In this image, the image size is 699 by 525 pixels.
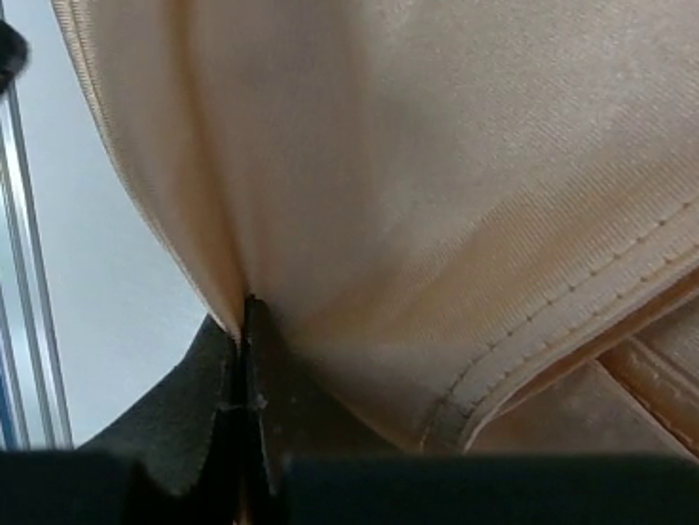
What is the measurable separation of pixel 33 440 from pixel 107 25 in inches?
9.32

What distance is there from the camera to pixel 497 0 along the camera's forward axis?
0.10 meters

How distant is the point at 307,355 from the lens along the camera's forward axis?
0.13 m

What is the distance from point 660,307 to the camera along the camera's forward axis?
9.9cm

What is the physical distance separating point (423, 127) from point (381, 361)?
0.04 metres

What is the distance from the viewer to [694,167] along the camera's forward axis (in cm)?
9.3

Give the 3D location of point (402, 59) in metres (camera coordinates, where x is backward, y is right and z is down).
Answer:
(-0.118, 0.008, -0.032)

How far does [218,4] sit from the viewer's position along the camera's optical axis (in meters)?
0.13

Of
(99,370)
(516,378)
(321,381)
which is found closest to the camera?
(516,378)

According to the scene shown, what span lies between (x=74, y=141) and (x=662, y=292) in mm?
171

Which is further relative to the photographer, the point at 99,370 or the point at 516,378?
the point at 99,370

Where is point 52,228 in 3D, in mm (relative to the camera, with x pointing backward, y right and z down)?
(-241, -101, -11)

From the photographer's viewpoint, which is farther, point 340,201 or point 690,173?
point 340,201

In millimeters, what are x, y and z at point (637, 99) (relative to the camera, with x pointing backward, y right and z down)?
(-95, 35, -20)

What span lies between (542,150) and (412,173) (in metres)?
0.02

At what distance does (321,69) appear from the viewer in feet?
0.42

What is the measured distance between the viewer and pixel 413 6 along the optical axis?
11.4 cm

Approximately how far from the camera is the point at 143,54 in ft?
0.42

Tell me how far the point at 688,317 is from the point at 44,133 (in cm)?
19.5

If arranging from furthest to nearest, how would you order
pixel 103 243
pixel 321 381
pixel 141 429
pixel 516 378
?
pixel 103 243 → pixel 321 381 → pixel 516 378 → pixel 141 429

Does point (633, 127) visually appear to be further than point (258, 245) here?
No

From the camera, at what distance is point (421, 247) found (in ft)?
0.40

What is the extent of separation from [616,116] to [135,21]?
0.08 m
